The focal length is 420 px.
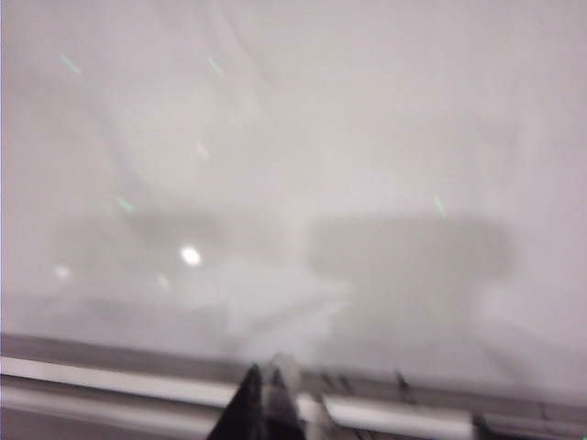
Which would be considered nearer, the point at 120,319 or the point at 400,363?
the point at 400,363

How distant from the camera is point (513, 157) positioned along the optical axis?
145 mm

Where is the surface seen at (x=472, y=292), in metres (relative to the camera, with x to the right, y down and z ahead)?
(0.073, 0.031, 0.174)

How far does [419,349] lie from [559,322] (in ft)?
0.192

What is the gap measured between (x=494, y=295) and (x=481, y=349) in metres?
0.030

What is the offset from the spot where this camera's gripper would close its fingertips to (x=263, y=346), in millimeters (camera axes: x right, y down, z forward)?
(-9, 30, 122)

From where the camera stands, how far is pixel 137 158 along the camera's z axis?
0.180m

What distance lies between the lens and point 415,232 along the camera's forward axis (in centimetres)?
16.7

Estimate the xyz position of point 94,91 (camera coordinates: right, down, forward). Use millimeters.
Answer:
(-83, -51, 169)

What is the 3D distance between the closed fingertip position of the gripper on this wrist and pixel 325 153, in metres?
0.091

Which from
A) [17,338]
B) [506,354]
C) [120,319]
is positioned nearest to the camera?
[506,354]

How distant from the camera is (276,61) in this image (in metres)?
0.147

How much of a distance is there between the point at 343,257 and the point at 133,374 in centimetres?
15.4

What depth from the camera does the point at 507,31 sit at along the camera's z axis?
0.128 meters

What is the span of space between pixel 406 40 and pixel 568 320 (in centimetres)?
12.9

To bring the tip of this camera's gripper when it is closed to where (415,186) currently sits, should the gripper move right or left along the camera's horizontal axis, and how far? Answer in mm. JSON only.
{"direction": "right", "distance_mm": 53}

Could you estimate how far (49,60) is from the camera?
16.7cm

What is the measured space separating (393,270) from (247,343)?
9.0 cm

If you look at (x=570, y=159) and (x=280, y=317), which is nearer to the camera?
(x=570, y=159)

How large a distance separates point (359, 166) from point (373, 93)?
28 millimetres

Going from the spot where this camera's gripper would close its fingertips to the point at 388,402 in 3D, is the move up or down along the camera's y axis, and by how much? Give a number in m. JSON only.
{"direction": "down", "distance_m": 0.055}

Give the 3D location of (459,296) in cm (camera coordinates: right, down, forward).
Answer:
(6.8, 3.3, 17.7)

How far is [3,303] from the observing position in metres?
0.252

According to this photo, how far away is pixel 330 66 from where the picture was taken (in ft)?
0.473

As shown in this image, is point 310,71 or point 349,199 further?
point 349,199

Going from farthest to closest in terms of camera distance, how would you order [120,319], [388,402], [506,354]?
[120,319] → [388,402] → [506,354]

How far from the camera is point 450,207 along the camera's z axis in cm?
15.9
